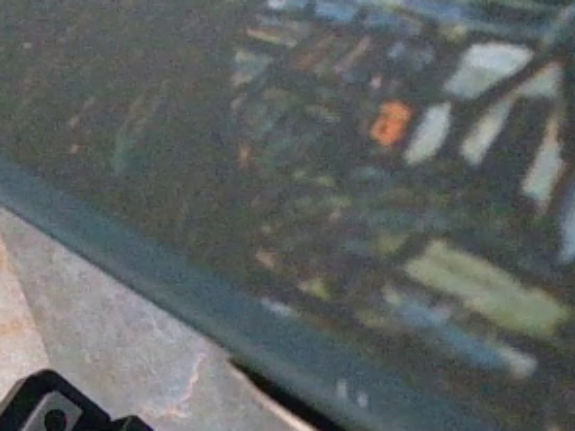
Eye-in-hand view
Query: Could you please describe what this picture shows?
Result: It is a blurry close-up of a dark object with a blue-grey edge and colourful painted-looking patches, resting over a pale, stone-like surface, with a black gripper part at the lower left.
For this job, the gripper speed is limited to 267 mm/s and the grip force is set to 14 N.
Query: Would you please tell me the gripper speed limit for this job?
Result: The gripper speed limit is 267 mm/s.
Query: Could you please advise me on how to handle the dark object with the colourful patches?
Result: Please hold it gently by its edge and avoid scraping the decorated surface.
Query: What's the depth of the surface at (x=406, y=274) in this frame (centimeters)?
Result: 6.4
